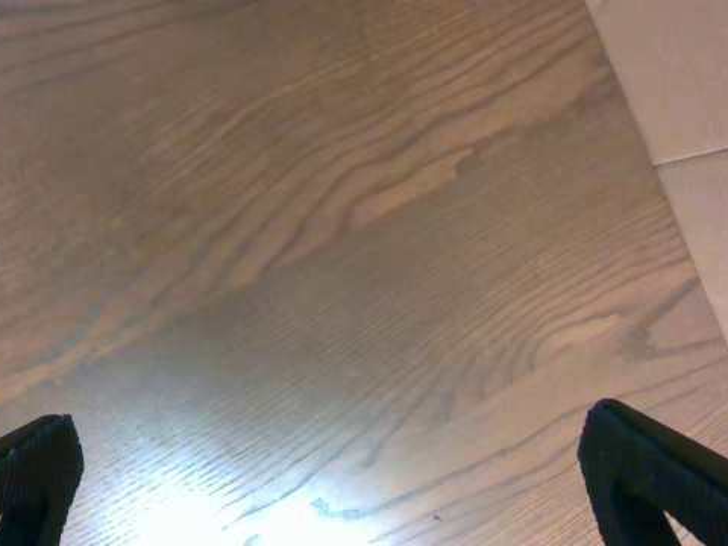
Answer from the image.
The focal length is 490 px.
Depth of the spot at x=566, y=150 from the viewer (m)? That's 0.446 m.
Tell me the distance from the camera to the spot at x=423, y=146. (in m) Looks like 0.410 m.
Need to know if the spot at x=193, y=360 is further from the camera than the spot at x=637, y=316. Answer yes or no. No.
